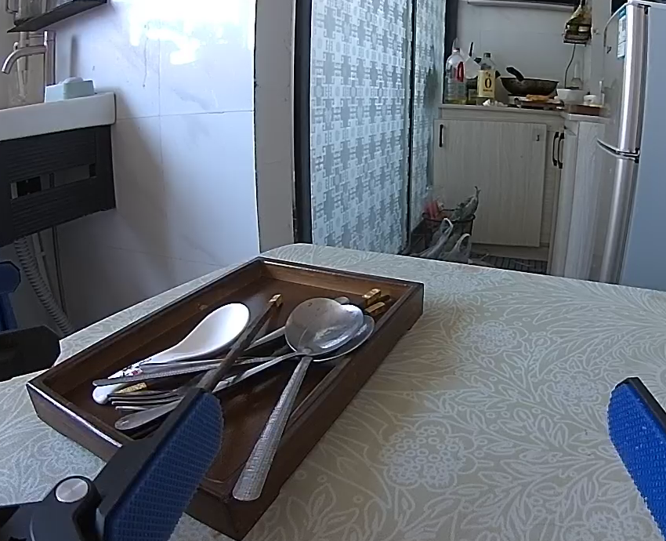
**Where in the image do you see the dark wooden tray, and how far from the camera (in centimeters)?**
(391, 314), 36.6 cm

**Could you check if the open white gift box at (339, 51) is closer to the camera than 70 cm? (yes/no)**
This photo doesn't show any open white gift box.

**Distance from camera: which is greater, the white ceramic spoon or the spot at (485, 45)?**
Depth comparison of the white ceramic spoon and the spot at (485, 45): the farther is the spot at (485, 45).

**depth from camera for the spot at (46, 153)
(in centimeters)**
The spot at (46, 153) sits 83.7 cm from the camera.

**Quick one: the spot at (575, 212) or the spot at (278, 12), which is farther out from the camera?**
Of the two, the spot at (278, 12) and the spot at (575, 212), the farther is the spot at (575, 212).

